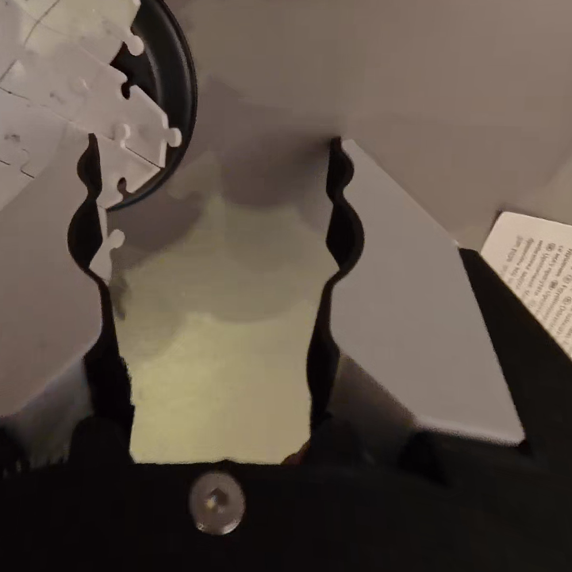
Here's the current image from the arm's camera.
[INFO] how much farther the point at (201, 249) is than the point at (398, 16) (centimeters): 4.4
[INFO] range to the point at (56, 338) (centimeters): 7.0
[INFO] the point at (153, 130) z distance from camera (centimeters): 13.4
